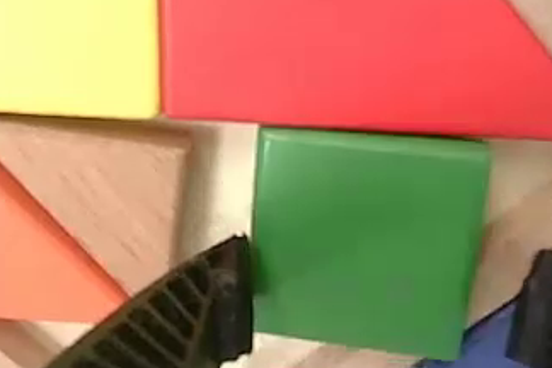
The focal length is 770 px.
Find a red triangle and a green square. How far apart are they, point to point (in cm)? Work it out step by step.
Red triangle: at (326, 4), depth ~ 10.9 cm
Green square: at (367, 218), depth ~ 11.8 cm
Gap across the image ~ 3.2 cm
Depth gap = 11.8 - 10.9 = 0.9 cm
Distance = sqrt(gap across the image**2 + depth gap**2) = sqrt(3.2**2 + 0.9**2) = 3.3 cm
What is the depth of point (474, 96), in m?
0.114
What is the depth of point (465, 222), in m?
0.117
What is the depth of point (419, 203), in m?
0.117
